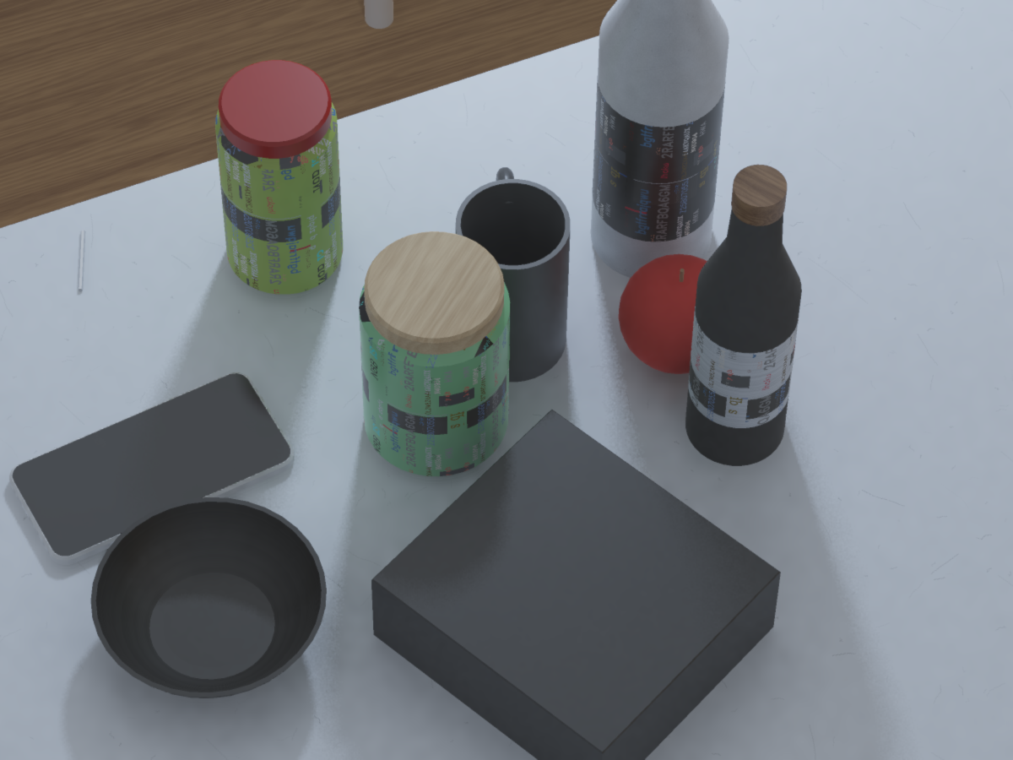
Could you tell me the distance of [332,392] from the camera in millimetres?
2170

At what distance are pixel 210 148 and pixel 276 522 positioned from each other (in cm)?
136.8

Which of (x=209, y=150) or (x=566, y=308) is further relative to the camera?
(x=209, y=150)

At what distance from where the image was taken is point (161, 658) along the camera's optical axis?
205.5 cm

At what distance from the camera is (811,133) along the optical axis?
2291 mm

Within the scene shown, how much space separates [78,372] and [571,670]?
0.389 m

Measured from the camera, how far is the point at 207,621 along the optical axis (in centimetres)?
207.0

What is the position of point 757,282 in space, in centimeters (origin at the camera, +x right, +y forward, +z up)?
(14.1, 201.1, 5.5)

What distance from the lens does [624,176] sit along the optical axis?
84.53 inches

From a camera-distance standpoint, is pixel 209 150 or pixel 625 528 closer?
pixel 625 528

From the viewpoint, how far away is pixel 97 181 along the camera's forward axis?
3.375 metres

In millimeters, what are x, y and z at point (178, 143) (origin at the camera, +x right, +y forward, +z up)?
(-312, 3403, 225)

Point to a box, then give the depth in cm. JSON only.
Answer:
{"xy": [574, 600], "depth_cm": 201.3}

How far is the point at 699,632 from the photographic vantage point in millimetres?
2002

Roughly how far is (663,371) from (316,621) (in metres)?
0.281

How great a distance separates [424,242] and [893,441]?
0.316m

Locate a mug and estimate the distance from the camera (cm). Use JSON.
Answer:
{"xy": [526, 264], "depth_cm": 208.6}

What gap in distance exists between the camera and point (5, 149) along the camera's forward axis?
133.71 inches
